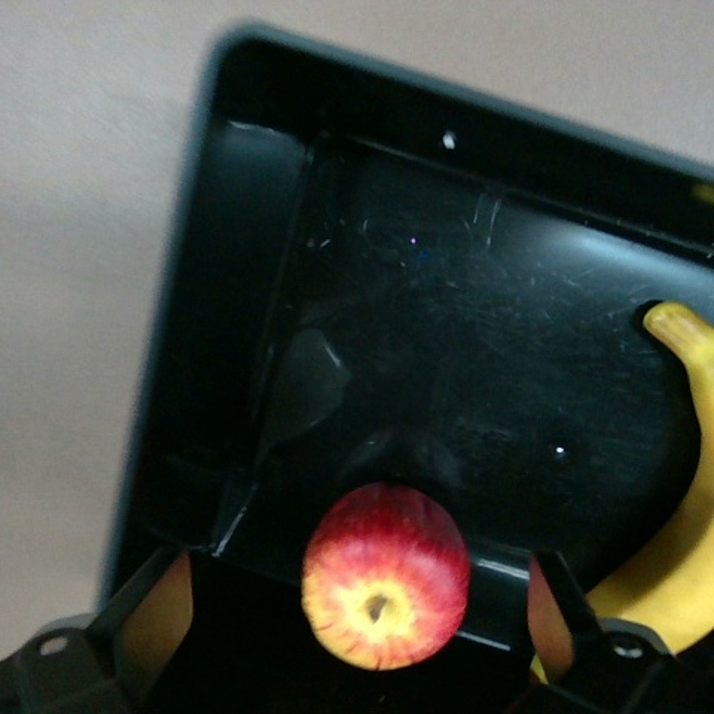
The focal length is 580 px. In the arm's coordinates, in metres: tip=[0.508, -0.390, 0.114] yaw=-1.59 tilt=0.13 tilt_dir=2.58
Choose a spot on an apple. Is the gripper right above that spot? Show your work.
Apple: pixel (386, 565)
Spot straight below the gripper: (390, 444)
Error right in the image ≈ 0.002 m
Error up in the image ≈ -0.026 m
Image right, in the arm's axes = (cos(yaw), sin(yaw)) = (cos(-1.59), sin(-1.59)) = (-0.019, -1.000)
Image up, in the arm's axes = (-sin(yaw), cos(yaw)) = (1.000, -0.019)
Move = error right · image right + error up · image up = 0.002 · (-0.019, -1.000) + (-0.026) · (1.000, -0.019) = (-0.026, -0.002) m
Goal = tip + move = (0.508, -0.390) + (-0.026, -0.002) = (0.482, -0.392) m
Length of the move = √((-0.026)² + (-0.002)²) = 0.026 m
Lined up (within 0.02 m)? 0.026 ≥ 0.02, so no
